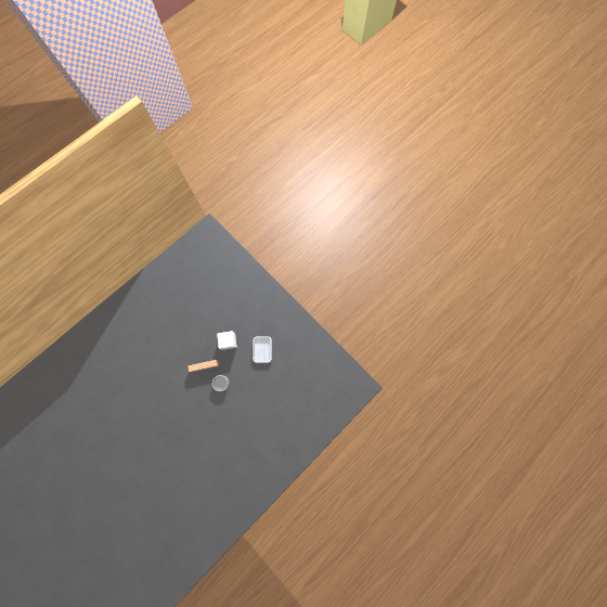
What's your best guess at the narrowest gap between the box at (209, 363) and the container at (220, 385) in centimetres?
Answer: 2.6
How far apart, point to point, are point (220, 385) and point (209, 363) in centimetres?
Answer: 6.8
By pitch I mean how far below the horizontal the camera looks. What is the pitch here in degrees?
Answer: 77
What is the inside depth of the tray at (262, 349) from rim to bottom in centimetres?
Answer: 1.0
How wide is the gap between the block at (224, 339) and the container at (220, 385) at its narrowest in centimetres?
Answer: 7.0
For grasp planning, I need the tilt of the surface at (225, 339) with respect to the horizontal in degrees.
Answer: 0
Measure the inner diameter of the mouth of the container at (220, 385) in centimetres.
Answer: 3.9
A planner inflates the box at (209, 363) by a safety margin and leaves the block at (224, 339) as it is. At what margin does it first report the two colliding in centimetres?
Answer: 3.0
